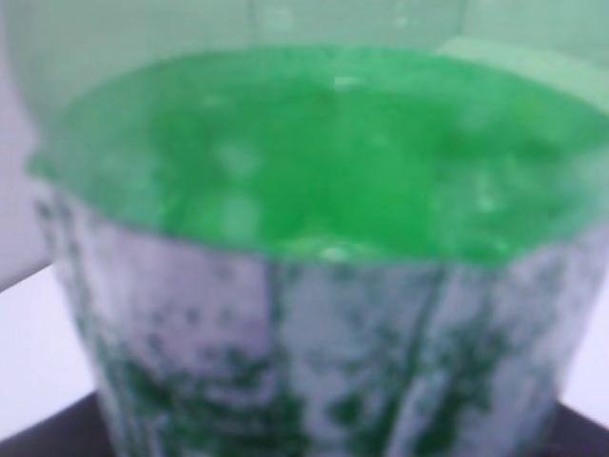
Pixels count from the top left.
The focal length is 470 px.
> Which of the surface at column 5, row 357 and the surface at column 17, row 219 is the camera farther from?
the surface at column 17, row 219
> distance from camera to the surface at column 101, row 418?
7.0 centimeters
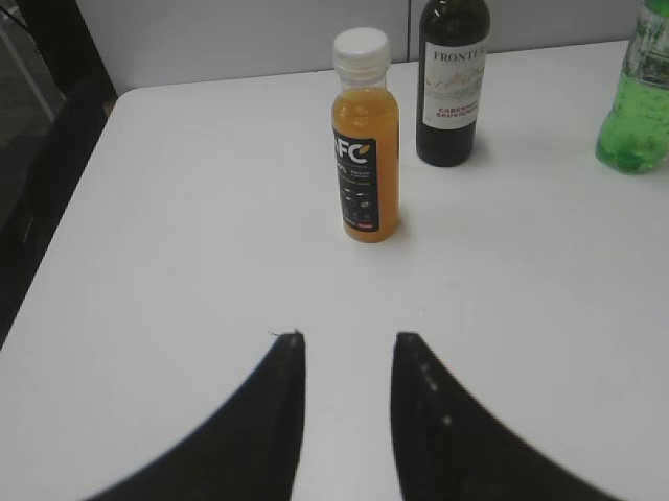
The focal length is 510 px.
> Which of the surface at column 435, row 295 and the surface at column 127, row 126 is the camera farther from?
the surface at column 127, row 126
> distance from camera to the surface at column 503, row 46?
70.4 centimeters
